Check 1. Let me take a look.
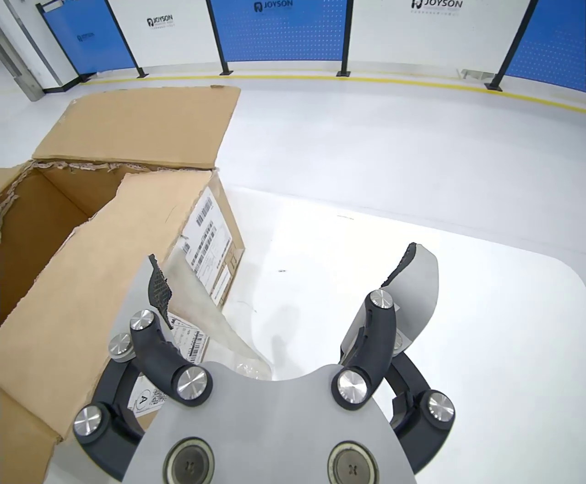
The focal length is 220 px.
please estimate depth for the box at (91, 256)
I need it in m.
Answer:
0.20 meters
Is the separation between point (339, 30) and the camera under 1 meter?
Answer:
nope
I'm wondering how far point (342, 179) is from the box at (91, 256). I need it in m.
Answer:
1.33 meters
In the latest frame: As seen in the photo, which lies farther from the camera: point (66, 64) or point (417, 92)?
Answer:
point (66, 64)
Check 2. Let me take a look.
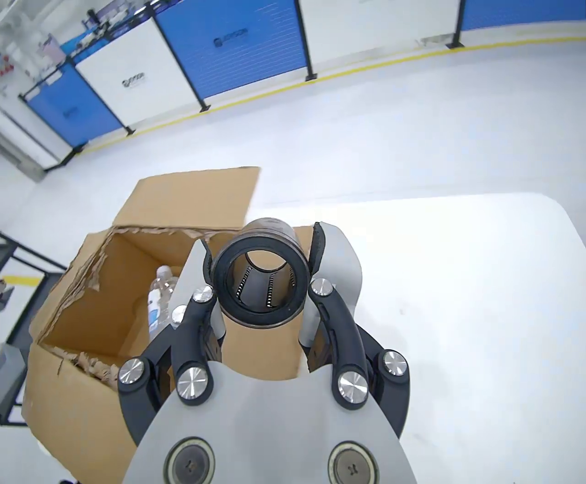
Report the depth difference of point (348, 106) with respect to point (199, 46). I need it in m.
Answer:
-0.39 meters
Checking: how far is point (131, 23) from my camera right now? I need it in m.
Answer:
2.13 meters
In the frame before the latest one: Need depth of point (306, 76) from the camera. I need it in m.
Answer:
2.29 meters
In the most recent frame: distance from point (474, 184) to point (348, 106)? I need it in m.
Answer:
1.24 meters
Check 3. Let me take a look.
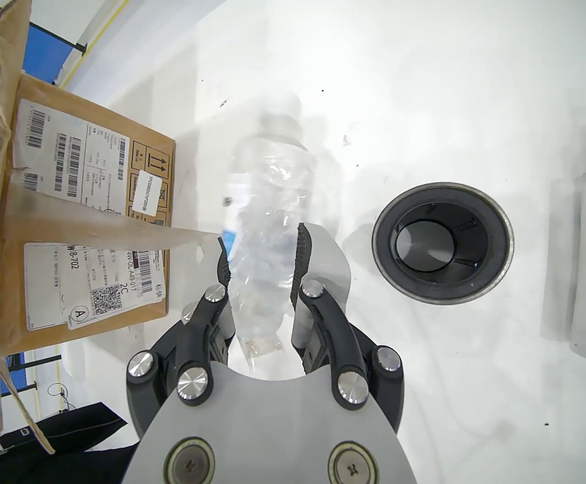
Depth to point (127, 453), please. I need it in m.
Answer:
0.76 meters
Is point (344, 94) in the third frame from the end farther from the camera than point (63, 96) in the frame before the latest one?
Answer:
nope
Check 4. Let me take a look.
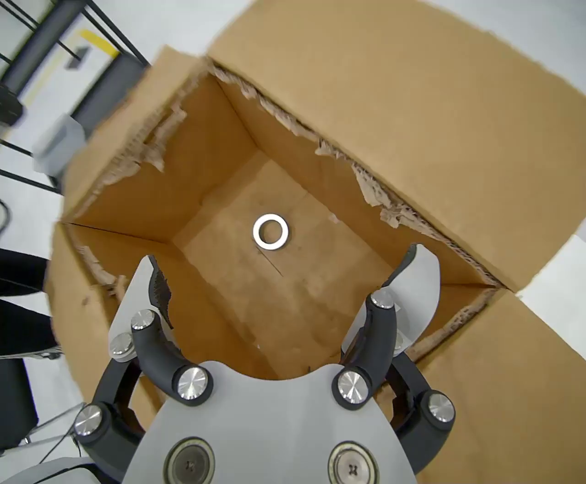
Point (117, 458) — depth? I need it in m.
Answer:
0.06 meters
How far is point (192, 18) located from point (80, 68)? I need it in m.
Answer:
1.09 meters
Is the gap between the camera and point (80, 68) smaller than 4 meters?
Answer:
yep
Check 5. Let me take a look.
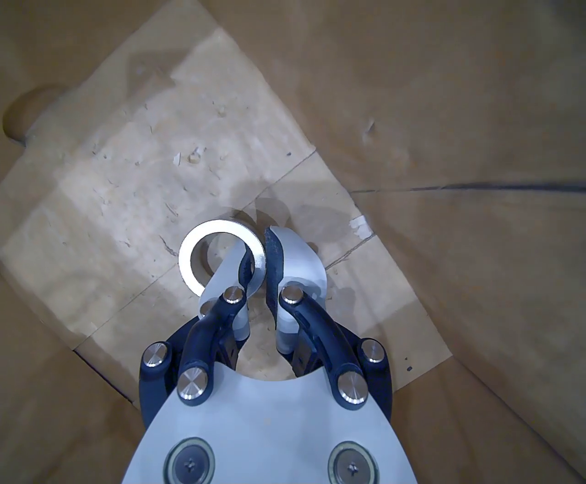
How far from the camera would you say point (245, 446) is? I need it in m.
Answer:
0.07 meters
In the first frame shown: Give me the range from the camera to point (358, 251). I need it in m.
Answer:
0.34 meters
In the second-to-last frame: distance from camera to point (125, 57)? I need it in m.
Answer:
1.10 meters
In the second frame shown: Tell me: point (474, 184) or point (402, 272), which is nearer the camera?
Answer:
point (402, 272)
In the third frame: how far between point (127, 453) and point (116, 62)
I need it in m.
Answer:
2.81 meters
